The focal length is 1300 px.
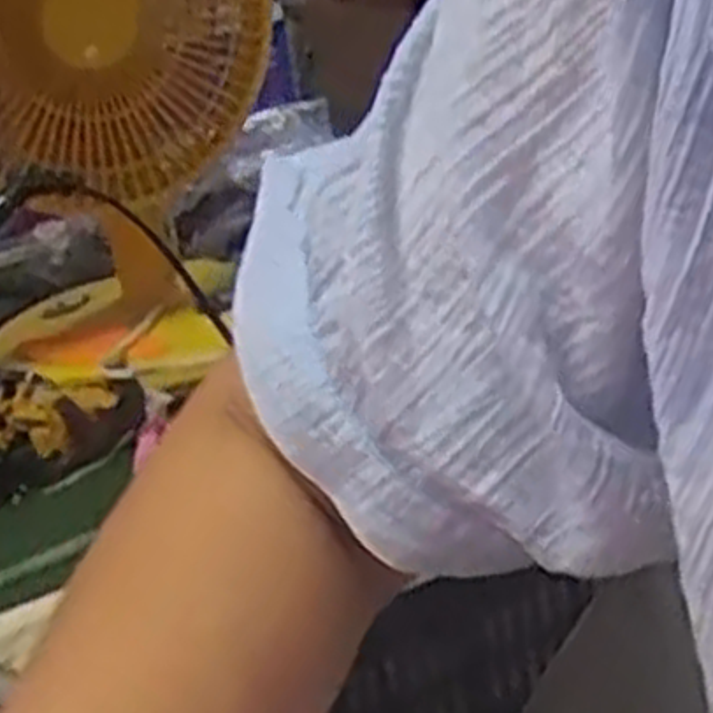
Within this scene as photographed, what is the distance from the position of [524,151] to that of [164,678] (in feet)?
0.510

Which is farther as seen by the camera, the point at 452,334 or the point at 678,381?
the point at 452,334

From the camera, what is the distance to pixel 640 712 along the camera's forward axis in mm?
938

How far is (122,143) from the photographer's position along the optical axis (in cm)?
74.7

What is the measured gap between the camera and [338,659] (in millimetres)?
374

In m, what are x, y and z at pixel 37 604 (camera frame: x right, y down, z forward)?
(-0.140, 0.109, 0.565)

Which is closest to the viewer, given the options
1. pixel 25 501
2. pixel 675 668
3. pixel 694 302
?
pixel 694 302

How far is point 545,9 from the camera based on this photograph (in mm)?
283

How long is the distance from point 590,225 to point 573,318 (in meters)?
0.029

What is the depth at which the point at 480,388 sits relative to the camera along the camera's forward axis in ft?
1.057

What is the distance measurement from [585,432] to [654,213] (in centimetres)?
6.2

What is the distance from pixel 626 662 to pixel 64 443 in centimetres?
46.3

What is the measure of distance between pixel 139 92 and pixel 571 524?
498mm

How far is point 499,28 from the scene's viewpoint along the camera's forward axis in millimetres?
290

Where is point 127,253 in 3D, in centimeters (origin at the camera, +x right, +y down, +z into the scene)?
(-15.5, -6.9, 87.4)

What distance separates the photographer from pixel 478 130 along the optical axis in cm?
29.4

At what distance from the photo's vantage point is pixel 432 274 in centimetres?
32.3

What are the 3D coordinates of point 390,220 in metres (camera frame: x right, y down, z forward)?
(0.009, -0.034, 0.330)

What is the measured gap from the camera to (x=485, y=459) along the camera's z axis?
324mm

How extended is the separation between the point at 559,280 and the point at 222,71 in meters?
0.514

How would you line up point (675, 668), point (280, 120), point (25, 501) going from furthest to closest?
1. point (280, 120)
2. point (675, 668)
3. point (25, 501)

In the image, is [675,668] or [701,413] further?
[675,668]

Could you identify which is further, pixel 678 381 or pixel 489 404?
pixel 489 404
